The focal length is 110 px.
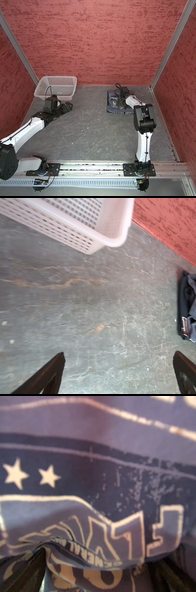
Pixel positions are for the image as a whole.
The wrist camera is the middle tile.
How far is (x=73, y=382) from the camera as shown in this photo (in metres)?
0.210

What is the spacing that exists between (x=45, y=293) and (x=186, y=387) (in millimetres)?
237

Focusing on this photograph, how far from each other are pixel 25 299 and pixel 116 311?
0.179 m

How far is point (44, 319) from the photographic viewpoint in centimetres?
22.1

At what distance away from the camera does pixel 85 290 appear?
25.7 centimetres

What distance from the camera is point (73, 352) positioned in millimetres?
222

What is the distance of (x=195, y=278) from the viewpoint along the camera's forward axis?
35.0cm

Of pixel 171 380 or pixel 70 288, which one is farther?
pixel 171 380

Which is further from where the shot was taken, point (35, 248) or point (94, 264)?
point (94, 264)

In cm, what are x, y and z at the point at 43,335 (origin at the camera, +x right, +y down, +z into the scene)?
(-9.2, 6.4, 21.5)

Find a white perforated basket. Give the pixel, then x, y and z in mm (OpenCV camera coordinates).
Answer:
(116, 240), at (31, -87, 180)

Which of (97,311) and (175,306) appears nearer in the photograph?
(97,311)

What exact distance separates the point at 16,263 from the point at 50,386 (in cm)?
21.2

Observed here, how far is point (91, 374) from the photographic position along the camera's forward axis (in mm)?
222

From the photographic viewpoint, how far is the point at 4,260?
22.4cm

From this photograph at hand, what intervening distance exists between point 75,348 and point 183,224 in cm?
49.8

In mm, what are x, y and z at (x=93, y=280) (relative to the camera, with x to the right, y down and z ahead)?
(-8, -35, 269)

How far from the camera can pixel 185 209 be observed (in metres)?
0.305
